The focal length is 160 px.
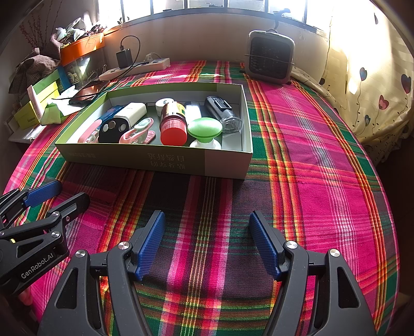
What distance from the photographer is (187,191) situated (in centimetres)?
13.9

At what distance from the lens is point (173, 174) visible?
0.491 feet

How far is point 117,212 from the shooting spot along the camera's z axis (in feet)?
0.41

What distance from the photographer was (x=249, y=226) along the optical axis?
11.5 cm

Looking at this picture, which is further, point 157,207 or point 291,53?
point 291,53

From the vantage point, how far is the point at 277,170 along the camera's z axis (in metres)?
0.15

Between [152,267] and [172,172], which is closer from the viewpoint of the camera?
[152,267]

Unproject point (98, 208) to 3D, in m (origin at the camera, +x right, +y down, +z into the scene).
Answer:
(-0.105, 0.034, 0.126)

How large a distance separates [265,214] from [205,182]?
60 millimetres

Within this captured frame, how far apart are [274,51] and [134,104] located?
318 mm

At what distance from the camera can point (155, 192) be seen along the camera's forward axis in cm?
13.9

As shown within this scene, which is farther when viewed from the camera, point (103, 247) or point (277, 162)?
point (277, 162)

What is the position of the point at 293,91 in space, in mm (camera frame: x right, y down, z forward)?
(209, -196, 303)

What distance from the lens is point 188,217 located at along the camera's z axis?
0.12 meters

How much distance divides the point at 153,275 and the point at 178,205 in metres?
0.06

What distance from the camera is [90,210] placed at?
4.89 inches
